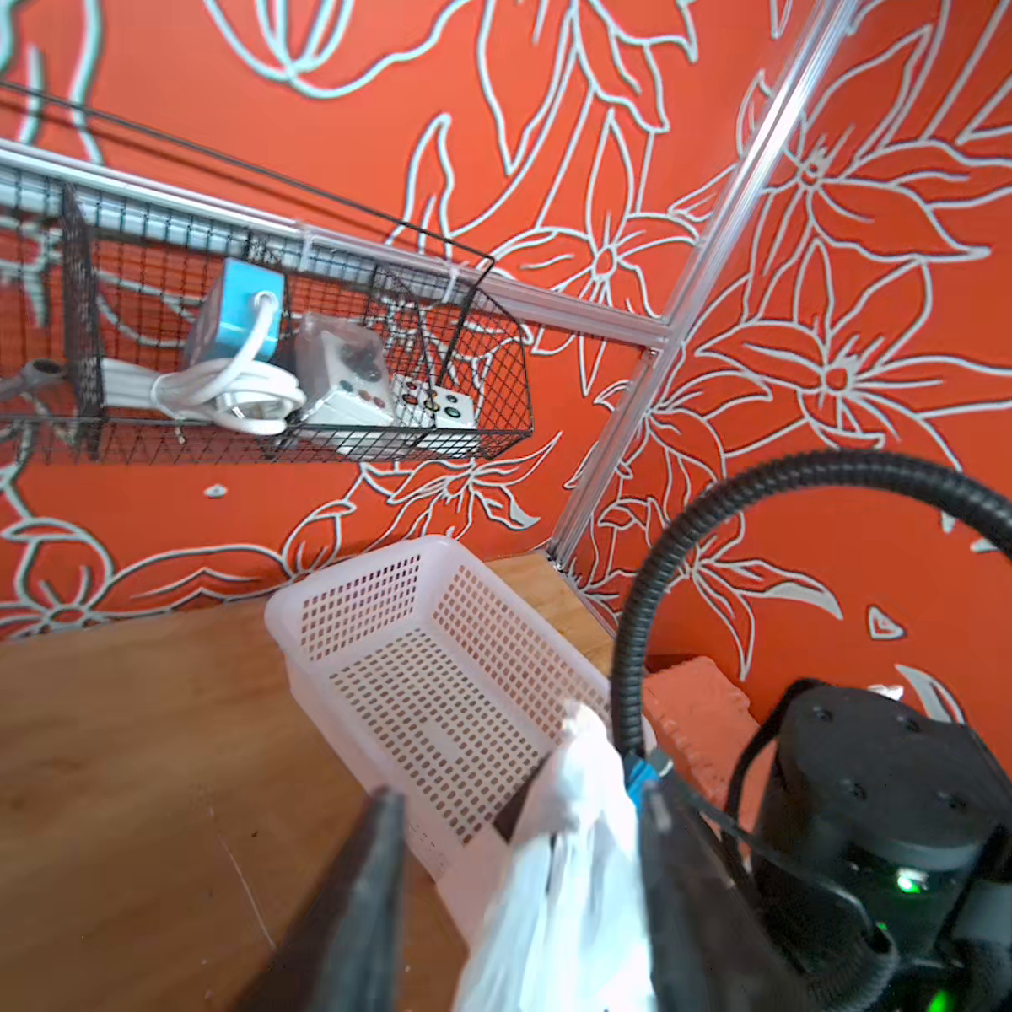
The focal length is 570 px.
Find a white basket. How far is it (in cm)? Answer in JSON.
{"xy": [435, 676], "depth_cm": 66.7}
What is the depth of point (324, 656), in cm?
61.1
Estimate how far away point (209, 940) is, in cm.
40.5
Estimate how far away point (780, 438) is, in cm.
75.2
